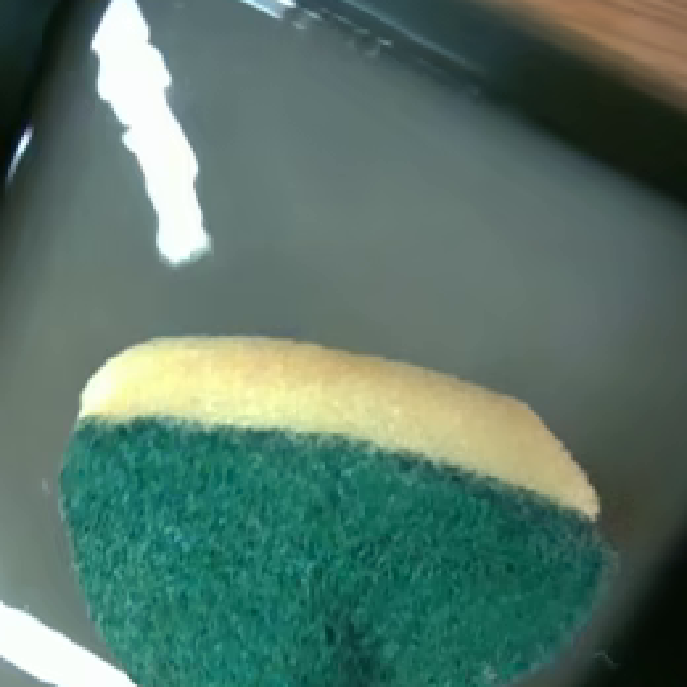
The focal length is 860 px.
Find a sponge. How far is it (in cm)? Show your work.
Pixel: (344, 556)
Endpoints: (91, 612), (597, 512)
Size in the image = √((597 − 91)² + (612 − 512)²) = 516 px
Real size ≈ 5.2 cm
Depth = focal length × real size ÷ size in the image = 860 × 5.2 ÷ 516 = 8.7 cm
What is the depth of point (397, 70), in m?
0.173
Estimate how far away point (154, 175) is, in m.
0.186
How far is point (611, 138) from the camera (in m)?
0.170
